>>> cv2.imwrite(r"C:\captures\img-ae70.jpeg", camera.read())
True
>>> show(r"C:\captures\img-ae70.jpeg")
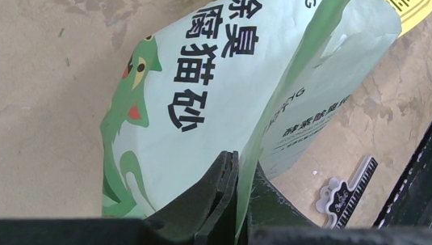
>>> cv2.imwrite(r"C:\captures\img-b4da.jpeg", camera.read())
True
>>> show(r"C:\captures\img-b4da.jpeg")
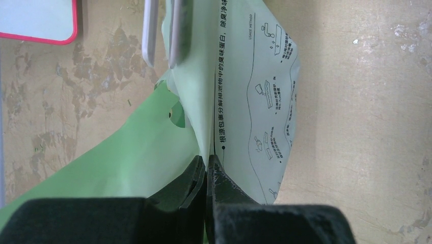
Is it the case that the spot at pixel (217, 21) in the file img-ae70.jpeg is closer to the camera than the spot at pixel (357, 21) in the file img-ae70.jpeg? No.
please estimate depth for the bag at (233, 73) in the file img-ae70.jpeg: Estimated at 21.1 centimeters.
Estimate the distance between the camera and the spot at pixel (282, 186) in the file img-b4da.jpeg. About 29.4 centimeters from the camera.
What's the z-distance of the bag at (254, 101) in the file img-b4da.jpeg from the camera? Estimated at 18.0 centimeters.
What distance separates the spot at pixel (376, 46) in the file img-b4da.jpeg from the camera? Roughly 25.9 centimeters from the viewpoint.
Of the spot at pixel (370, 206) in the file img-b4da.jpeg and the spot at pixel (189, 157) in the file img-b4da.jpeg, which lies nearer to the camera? The spot at pixel (189, 157) in the file img-b4da.jpeg is nearer the lens.
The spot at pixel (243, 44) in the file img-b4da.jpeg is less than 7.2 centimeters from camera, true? No.
